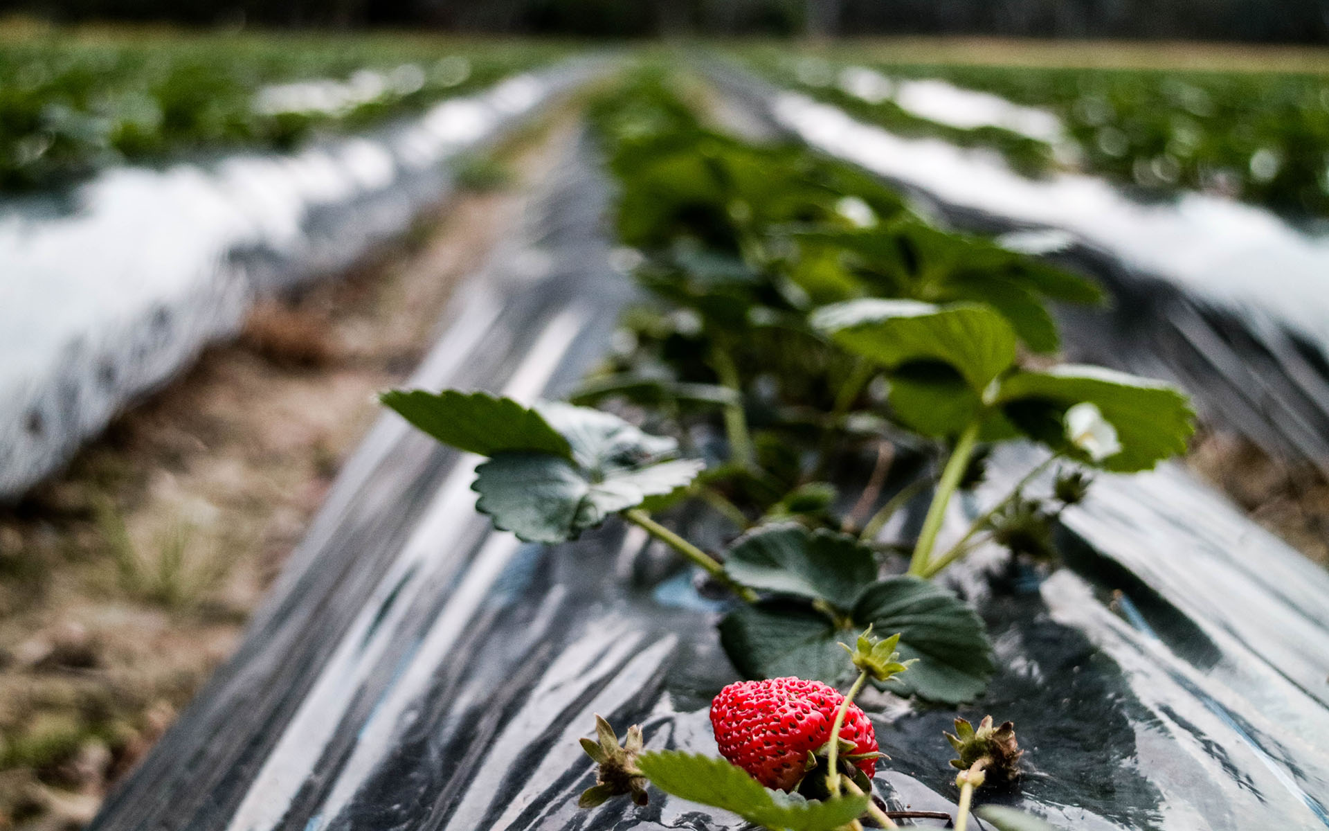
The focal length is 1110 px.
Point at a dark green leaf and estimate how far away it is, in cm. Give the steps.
Position in the image: (567, 494)
Endpoints: (477, 501), (700, 469)
Apparent size = sqrt((700 - 477)**2 + (501 - 469)**2) = 225 px
Real size ~ 5.4 cm
Depth = focal length * real size / apparent size = 1110 * 5.4 / 225 = 26.6 cm
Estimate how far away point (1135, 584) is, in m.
0.327
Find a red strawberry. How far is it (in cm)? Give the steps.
Position in the image: (784, 728)
Endpoints: (711, 724), (876, 735)
Apparent size = sqrt((876 - 711)**2 + (735 - 724)**2) = 165 px
Real size ~ 3.4 cm
Depth = focal length * real size / apparent size = 1110 * 3.4 / 165 = 22.9 cm
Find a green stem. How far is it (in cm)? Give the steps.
Position in the image: (944, 495)
Endpoints: (912, 573), (980, 413)
Apparent size = sqrt((980 - 912)**2 + (573 - 413)**2) = 174 px
Real size ~ 5.0 cm
Depth = focal length * real size / apparent size = 1110 * 5.0 / 174 = 31.9 cm
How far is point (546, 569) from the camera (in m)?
0.357
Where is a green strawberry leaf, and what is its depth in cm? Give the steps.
Position in the image: (548, 459)
Endpoints: (383, 400), (675, 491)
Apparent size = sqrt((675 - 383)**2 + (491 - 400)**2) = 306 px
Real size ~ 7.4 cm
Depth = focal length * real size / apparent size = 1110 * 7.4 / 306 = 26.8 cm
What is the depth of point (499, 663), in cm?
31.3
